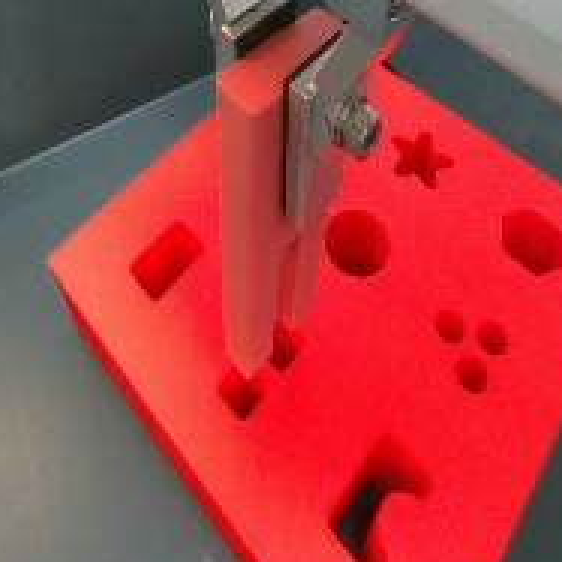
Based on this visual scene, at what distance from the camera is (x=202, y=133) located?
0.29 metres

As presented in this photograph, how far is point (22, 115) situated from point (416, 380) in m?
0.31

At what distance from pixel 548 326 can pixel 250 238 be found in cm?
16.9

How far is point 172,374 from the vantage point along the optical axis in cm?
21.9

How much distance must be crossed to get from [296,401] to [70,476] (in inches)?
5.05

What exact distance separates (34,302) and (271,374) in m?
0.17

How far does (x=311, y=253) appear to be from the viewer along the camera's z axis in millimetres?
176

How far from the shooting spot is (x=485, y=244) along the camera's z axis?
25.7 centimetres

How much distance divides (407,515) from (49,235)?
0.26 metres

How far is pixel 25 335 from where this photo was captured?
283 mm

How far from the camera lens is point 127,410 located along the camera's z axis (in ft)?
0.86

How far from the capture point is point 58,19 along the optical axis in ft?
1.06

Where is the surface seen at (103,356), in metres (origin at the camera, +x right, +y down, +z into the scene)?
(-0.097, 0.031, 0.252)

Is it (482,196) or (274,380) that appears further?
(482,196)

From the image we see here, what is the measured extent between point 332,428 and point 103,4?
0.28 metres

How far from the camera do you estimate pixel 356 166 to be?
0.922 feet

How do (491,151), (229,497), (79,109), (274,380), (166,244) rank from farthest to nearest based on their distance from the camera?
(79,109) → (491,151) → (166,244) → (274,380) → (229,497)

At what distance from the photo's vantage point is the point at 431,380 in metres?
0.22

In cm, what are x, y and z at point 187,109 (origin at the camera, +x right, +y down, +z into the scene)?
(-7.6, -10.5, 37.8)

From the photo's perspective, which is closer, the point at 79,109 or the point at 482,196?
the point at 482,196

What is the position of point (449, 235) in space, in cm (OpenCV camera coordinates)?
(9.2, -1.9, 25.9)

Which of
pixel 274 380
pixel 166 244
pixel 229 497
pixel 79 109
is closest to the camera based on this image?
pixel 229 497
